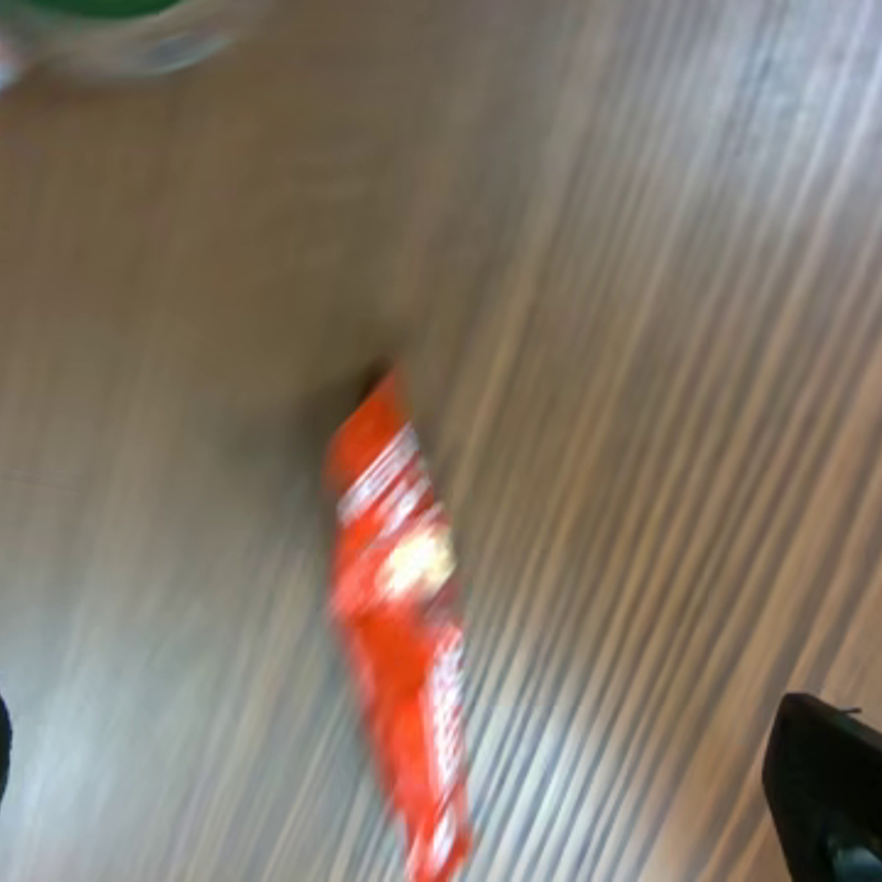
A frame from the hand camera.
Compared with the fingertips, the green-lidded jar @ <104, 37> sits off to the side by 5.8 centimeters to the left.
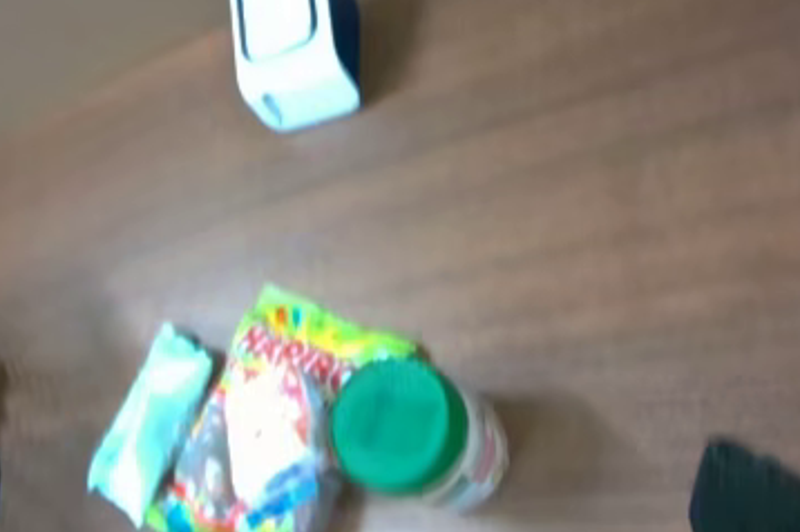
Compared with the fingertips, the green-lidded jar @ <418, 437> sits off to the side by 3.3 centimeters to the right.
